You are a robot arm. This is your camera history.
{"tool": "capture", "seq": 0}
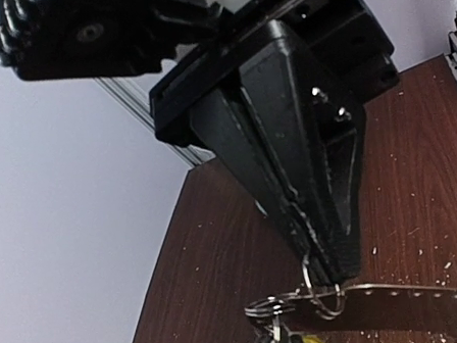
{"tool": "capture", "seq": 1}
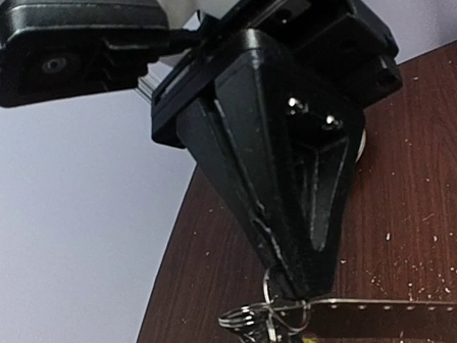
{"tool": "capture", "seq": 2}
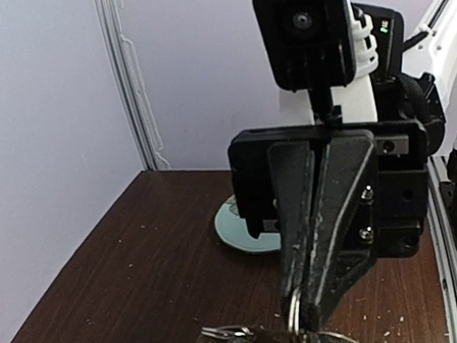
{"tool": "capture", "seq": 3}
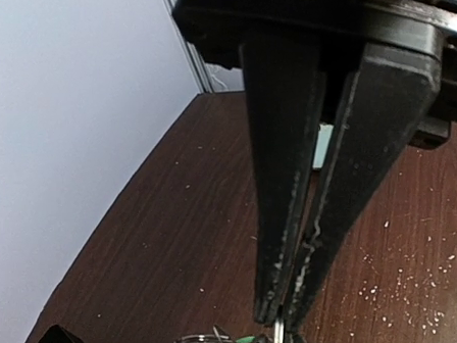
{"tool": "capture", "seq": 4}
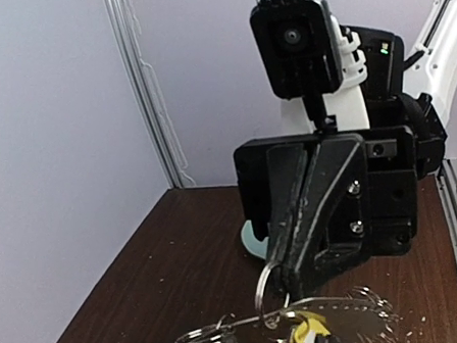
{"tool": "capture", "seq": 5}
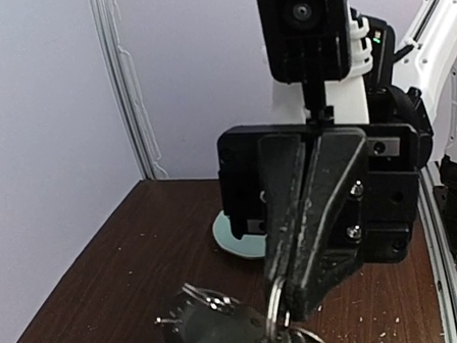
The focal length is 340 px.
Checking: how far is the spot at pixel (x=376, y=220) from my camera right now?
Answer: Roughly 15.6cm.
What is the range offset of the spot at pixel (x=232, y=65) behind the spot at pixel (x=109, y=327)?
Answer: Roughly 23.9cm.
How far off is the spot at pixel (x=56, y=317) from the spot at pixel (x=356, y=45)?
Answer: Roughly 65.0cm.
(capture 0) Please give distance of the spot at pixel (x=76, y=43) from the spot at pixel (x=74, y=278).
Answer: Roughly 66.3cm.
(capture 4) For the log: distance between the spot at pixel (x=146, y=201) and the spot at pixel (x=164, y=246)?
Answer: Roughly 18.4cm.
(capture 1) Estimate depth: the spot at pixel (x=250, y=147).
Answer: Roughly 10.6cm.
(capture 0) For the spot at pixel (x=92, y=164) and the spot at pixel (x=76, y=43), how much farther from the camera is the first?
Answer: Roughly 67.5cm.
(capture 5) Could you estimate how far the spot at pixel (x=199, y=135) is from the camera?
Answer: Roughly 88.3cm.
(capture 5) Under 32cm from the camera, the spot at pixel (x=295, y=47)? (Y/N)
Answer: Y.
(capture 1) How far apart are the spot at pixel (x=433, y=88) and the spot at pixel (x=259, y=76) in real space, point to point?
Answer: Roughly 51.6cm.
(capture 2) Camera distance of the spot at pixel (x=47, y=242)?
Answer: Roughly 61.9cm.
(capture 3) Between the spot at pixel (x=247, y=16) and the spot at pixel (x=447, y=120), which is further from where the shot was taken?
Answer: The spot at pixel (x=447, y=120).
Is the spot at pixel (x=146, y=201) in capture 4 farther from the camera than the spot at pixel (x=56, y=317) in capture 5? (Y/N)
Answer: Y.
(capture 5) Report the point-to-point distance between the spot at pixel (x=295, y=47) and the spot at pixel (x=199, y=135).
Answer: Roughly 75.9cm.
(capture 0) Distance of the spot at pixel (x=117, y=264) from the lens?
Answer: Roughly 70.7cm.
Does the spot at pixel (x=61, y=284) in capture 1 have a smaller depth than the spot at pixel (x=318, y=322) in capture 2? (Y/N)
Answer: N.
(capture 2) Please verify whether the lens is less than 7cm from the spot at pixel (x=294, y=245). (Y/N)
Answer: N.
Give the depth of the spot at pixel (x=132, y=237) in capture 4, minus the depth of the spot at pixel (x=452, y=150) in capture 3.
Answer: 33.1cm.
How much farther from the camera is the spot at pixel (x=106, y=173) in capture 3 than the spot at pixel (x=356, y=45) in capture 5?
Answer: 52.6cm.
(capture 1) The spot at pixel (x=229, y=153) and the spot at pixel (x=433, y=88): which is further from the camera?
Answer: The spot at pixel (x=433, y=88).
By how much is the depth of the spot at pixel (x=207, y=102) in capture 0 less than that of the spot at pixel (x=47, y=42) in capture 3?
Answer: 40.8cm.
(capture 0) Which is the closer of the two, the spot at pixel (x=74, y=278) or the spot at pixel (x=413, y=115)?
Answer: The spot at pixel (x=413, y=115).
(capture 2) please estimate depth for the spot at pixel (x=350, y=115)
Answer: Roughly 16.1cm.
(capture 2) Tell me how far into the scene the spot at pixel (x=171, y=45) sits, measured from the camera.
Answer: Roughly 77.1cm.
